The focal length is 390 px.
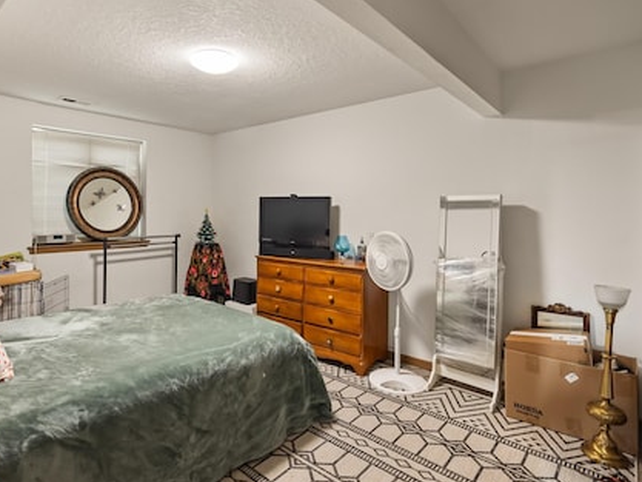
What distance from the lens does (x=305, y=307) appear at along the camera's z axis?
3730mm

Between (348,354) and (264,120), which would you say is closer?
(348,354)

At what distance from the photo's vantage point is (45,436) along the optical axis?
1.32 metres

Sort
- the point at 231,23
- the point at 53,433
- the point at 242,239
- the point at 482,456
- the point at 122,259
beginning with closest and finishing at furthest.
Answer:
the point at 53,433 → the point at 231,23 → the point at 482,456 → the point at 122,259 → the point at 242,239

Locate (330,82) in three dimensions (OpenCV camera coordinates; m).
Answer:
(0.06, -1.32, 3.13)

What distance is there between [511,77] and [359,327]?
2.30 meters

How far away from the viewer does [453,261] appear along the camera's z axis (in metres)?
3.18

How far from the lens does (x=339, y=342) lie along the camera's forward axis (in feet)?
11.5

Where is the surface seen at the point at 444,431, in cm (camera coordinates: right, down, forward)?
(75, 119, 265)

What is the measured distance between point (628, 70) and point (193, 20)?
2767 millimetres

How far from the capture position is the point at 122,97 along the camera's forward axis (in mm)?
3308

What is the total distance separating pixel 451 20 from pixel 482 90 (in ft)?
2.09

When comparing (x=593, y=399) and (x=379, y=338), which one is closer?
(x=593, y=399)

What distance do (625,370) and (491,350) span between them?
2.43 ft

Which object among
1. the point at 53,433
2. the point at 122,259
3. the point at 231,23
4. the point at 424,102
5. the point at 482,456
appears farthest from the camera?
the point at 122,259

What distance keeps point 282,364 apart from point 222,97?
8.01ft

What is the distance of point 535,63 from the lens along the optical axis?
294 centimetres

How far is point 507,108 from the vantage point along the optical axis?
3100mm

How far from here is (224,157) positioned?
5.02m

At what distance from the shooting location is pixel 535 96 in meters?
2.99

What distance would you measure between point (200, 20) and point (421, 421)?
9.32 ft

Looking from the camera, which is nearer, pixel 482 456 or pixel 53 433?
pixel 53 433

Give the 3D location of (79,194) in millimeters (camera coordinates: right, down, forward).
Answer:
(-2605, -500, 3816)
